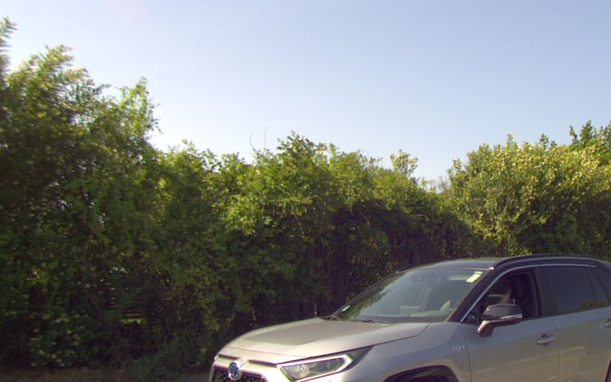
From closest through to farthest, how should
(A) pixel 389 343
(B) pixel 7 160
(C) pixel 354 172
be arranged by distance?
(A) pixel 389 343
(B) pixel 7 160
(C) pixel 354 172

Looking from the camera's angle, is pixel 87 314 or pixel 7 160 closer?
pixel 7 160

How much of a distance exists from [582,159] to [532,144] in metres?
1.13

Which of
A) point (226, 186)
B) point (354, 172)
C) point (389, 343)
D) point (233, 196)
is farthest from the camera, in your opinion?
point (354, 172)

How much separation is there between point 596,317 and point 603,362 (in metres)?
0.38

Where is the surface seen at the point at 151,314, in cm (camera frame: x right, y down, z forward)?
(-209, 164, 928)

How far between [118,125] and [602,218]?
400 inches

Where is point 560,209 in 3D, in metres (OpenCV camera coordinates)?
(5.15, 0.33, 13.01)

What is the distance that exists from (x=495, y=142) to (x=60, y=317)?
9742mm

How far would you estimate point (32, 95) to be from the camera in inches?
308

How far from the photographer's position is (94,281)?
8.98m

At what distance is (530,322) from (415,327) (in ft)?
2.88

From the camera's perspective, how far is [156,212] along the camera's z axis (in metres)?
9.89

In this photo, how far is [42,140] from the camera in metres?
8.00

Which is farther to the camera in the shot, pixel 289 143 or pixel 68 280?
pixel 289 143

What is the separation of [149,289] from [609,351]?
5653 mm

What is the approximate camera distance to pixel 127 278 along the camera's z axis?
8.70 m

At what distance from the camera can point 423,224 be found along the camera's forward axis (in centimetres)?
1162

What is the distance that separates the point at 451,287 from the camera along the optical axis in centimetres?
665

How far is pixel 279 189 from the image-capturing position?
30.8ft

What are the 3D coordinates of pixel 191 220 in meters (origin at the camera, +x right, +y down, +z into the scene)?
(-1.57, 0.41, 9.54)

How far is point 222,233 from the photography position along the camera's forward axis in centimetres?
932

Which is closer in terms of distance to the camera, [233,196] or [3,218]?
[3,218]
